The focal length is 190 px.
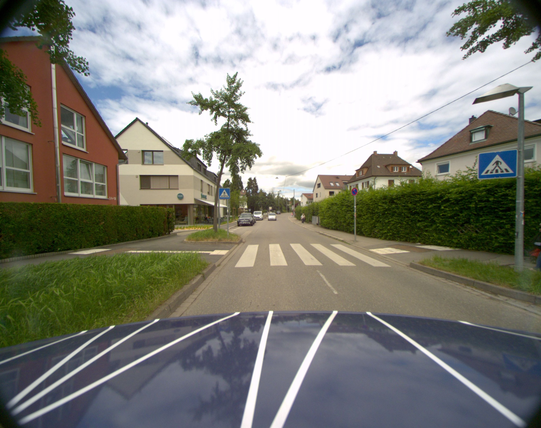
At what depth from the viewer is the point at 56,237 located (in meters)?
6.74

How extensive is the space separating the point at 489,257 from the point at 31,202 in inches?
725

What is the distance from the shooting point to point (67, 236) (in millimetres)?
7043

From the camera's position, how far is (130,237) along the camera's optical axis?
9.34 m

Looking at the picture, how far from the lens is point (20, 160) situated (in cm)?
853

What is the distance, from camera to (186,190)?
76.0 ft

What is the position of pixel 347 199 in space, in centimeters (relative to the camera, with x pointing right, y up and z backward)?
(529, 113, -1322)

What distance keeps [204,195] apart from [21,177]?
1946 cm

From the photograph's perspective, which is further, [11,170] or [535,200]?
[11,170]

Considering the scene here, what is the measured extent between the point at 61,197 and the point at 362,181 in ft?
130

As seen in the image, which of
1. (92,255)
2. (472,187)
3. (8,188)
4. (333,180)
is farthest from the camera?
(333,180)

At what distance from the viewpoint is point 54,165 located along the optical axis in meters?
9.62

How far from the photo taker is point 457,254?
693 centimetres

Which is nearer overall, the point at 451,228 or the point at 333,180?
the point at 451,228

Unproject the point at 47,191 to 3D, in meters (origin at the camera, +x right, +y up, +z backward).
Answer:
(-10.93, 1.19, -9.25)

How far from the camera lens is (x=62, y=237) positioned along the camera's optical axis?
22.7 feet

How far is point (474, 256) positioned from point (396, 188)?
4.62 meters

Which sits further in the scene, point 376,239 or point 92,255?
point 376,239

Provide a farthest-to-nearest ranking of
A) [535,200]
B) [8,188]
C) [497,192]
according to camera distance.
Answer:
[8,188] > [497,192] > [535,200]

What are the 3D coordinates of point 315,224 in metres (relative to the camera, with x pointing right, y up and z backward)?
(5.62, -1.12, -24.54)

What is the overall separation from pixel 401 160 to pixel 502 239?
36878mm

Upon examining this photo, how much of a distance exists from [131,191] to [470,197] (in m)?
28.6

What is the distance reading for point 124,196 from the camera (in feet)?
73.9
